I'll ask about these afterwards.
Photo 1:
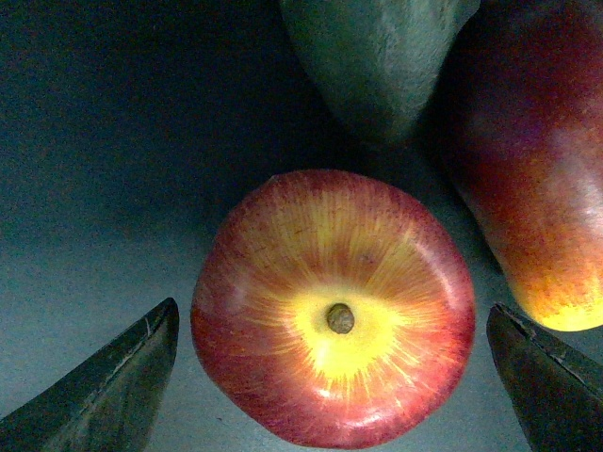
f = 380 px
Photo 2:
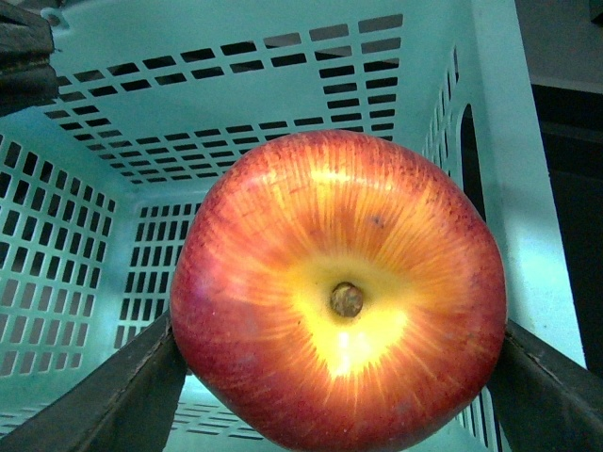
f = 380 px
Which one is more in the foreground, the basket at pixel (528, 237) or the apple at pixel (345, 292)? The apple.
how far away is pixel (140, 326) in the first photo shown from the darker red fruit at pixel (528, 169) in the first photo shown Roughly 11.2 centimeters.
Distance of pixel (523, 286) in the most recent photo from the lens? Roughly 11.6 centimeters.
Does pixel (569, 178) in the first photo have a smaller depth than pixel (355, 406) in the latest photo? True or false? False.
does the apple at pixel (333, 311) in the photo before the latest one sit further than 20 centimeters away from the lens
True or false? False.
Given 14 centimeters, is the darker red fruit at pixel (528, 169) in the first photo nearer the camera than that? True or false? True.
